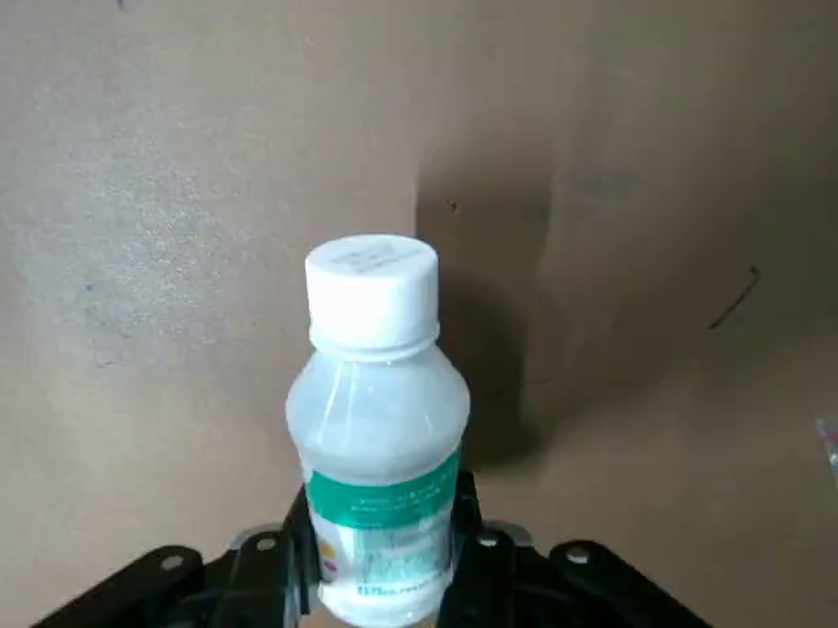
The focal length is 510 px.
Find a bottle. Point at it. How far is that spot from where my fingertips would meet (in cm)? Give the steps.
Where the fingertips would meet: pixel (392, 493), depth ~ 15.6 cm
Bottle: pixel (376, 406), depth ~ 10.4 cm
Forward = object depth - fingertip depth = 10.4 - 15.6 = -5.2 cm
Right of the fingertips ~ -0.1 cm
Down from the fingertips ~ -3.6 cm
Total distance = sqrt(forward**2 + right**2 + down**2) = sqrt((-5.2)**2 + (-0.1)**2 + (-3.6)**2) = 6.3 cm
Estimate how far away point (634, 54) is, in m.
0.120
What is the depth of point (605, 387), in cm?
15.9
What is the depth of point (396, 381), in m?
0.105
